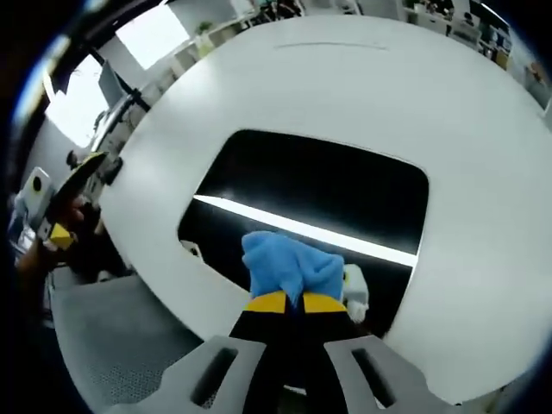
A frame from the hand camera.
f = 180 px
- white round table (x, y): column 345, row 78
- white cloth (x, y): not in frame
- the blue cleaning cloth z-depth: 11.0 cm
- the point at column 323, row 280 observed depth: 10.3 cm
- 3D distance between the point at column 185, row 279 and the point at column 159, row 86: 460.6 cm
